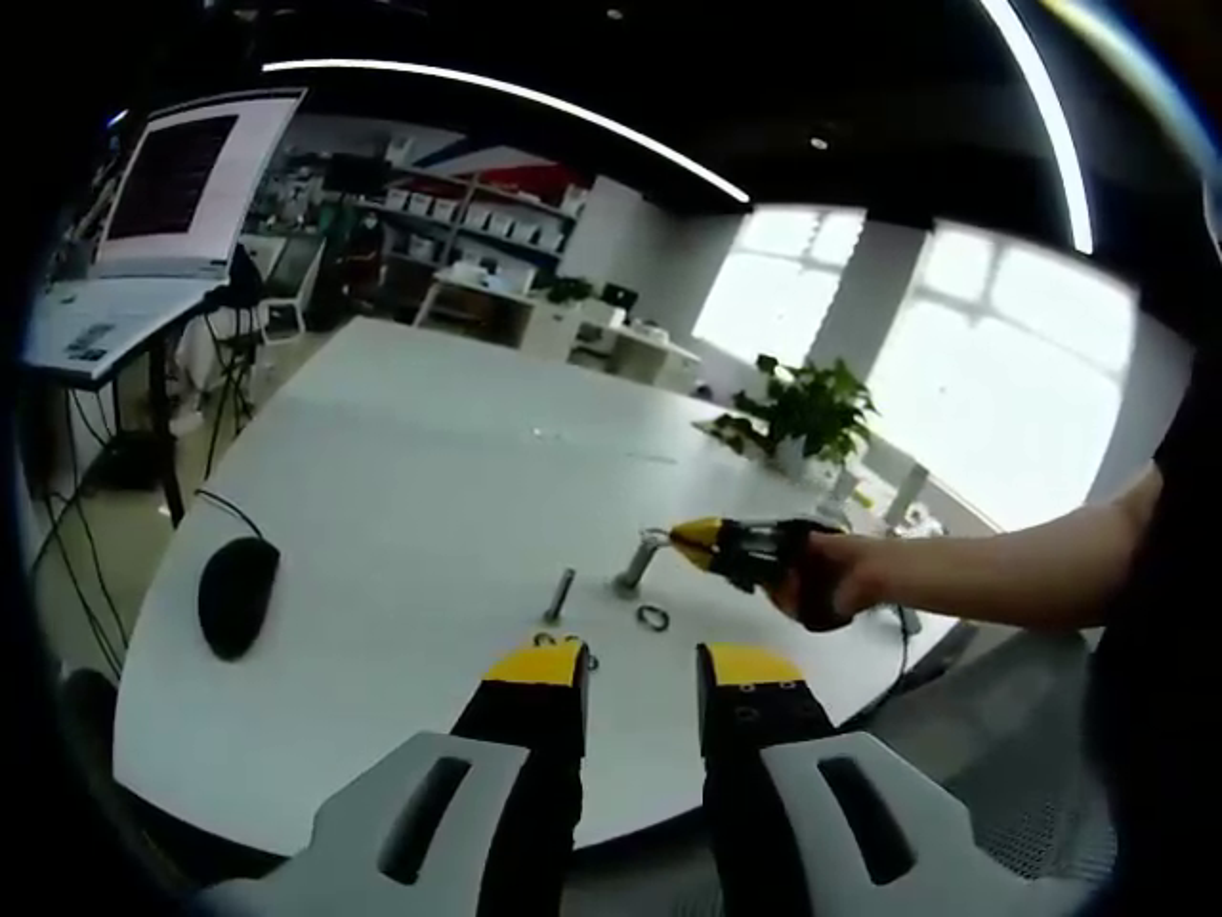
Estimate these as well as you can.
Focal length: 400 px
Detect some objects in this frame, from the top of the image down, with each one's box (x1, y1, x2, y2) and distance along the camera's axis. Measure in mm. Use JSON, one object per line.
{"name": "green potted plant", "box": [546, 277, 594, 306], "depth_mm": 3375}
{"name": "computer monitor", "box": [601, 283, 638, 313], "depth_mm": 4029}
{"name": "green potted plant", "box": [712, 355, 874, 466], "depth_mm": 1009}
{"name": "metal bolt", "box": [611, 529, 670, 598], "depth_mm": 381}
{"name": "black ring", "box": [636, 604, 670, 632], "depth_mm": 384}

